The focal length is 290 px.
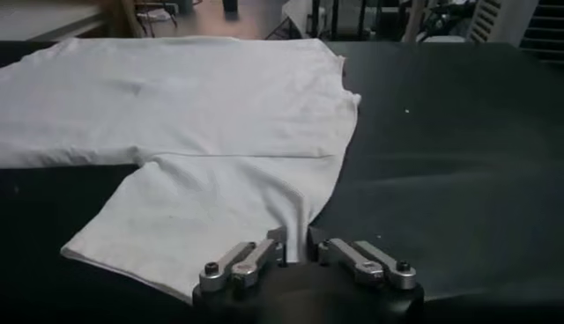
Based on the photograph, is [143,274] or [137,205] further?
[137,205]

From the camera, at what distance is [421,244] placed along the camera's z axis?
0.706ft

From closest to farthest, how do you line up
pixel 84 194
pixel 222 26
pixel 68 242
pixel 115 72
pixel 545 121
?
pixel 68 242 < pixel 84 194 < pixel 545 121 < pixel 115 72 < pixel 222 26

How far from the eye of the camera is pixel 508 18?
37.89 inches

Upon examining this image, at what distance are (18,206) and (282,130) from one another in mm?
251

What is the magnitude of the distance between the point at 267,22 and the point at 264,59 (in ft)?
11.069

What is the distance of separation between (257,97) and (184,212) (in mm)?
197

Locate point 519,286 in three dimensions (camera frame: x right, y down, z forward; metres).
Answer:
(0.157, 0.080, 0.191)

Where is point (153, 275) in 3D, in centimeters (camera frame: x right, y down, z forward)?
(-8.9, 7.4, 19.7)

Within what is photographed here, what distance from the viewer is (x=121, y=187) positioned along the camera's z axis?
0.256 metres

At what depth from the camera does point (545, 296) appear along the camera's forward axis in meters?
0.186

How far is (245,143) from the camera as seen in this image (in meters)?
0.304

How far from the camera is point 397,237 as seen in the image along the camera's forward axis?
0.721ft

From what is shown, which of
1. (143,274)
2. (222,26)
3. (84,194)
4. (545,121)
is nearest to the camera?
(143,274)

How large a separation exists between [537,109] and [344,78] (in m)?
0.241

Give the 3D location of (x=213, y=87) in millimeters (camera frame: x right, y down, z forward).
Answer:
(-97, -110, 401)

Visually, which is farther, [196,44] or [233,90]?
[196,44]

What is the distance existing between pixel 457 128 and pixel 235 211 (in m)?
0.264

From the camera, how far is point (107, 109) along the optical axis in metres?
0.362

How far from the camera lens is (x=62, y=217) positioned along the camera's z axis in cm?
24.0

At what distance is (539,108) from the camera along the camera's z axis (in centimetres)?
35.5

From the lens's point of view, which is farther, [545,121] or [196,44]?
[196,44]

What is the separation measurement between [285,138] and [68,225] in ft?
0.683
